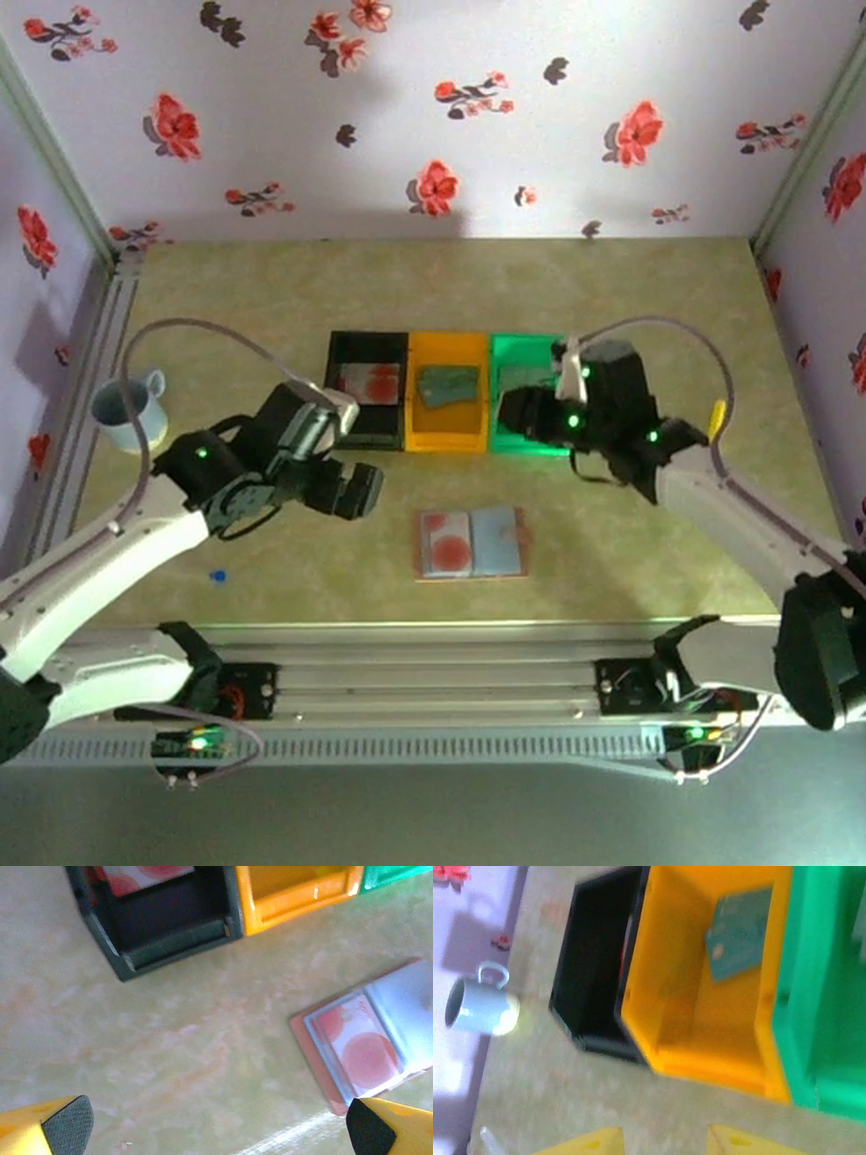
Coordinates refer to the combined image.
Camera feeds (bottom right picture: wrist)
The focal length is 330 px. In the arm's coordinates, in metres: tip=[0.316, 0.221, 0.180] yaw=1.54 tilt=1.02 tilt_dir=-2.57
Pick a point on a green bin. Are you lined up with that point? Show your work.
Green bin: at (857, 1046)
Where the gripper would land, going straight down: (840, 1130)
Gap right in the image: about 0.022 m
Gap up in the image: about 0.050 m
Image right, in the arm's axes = (cos(yaw), sin(yaw)) = (cos(1.54), sin(1.54)) = (0.031, 1.000)
Image up, in the arm's axes = (-sin(yaw), cos(yaw)) = (-1.000, 0.031)
Move = gap right * image right + gap up * image up = 0.022 * (0.031, 1.000) + 0.050 * (-1.000, 0.031) = (-0.049, 0.024) m
New position = tip + move = (0.316, 0.221) + (-0.049, 0.024) = (0.267, 0.245) m
Length of the move = sqrt((-0.049)^2 + 0.024^2) = 0.055 m
Lined up (within 0.02 m)? 0.055 >= 0.02, so no
